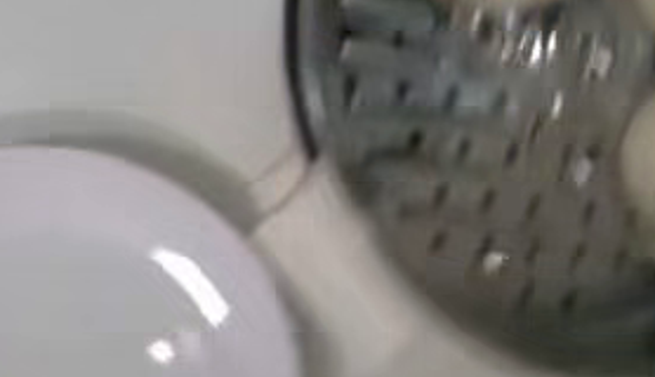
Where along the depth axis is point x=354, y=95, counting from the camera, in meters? 0.36
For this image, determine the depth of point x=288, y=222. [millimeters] 506
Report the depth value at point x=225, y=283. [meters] 0.49
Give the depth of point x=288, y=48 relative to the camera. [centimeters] 50
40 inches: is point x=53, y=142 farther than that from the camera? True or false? false
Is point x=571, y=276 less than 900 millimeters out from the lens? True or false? true
